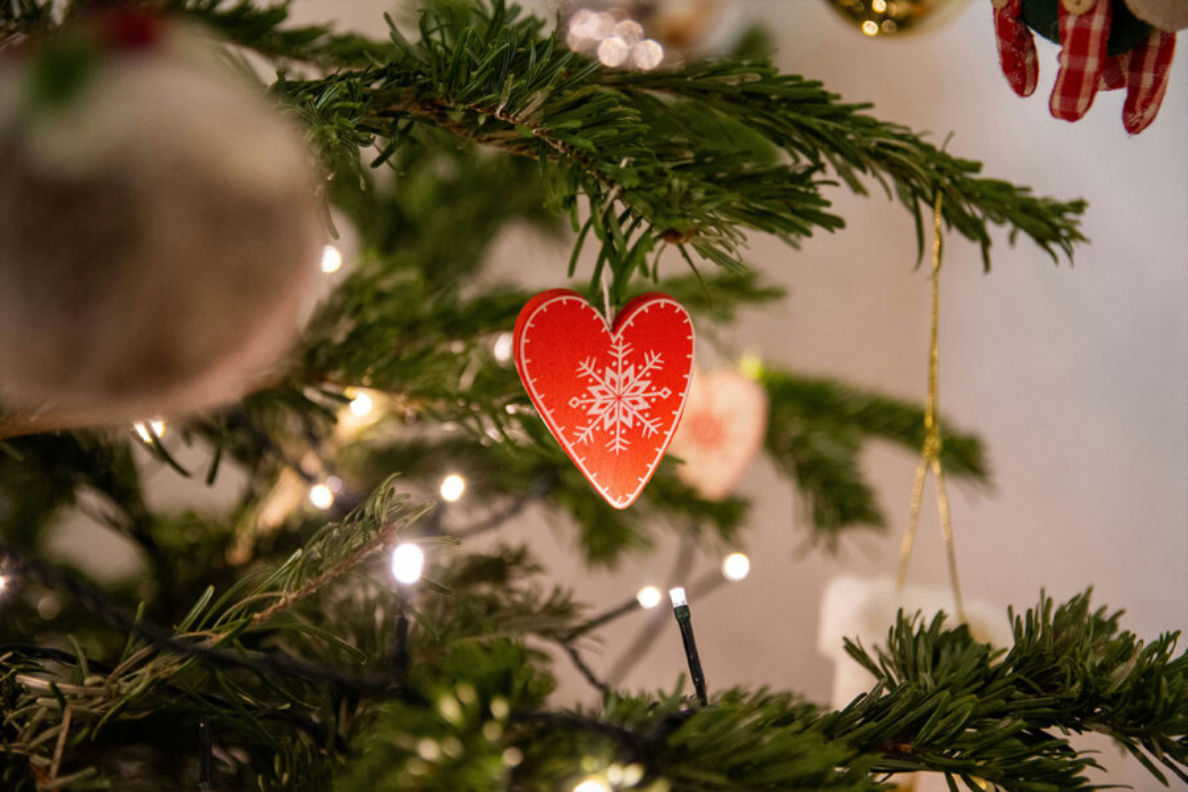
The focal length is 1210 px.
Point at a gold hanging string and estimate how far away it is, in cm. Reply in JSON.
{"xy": [932, 436], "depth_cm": 31.7}
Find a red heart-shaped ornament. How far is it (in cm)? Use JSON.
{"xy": [606, 382], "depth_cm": 28.1}
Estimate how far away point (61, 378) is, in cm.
17.8
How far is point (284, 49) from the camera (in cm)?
29.5
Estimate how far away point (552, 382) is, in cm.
27.7
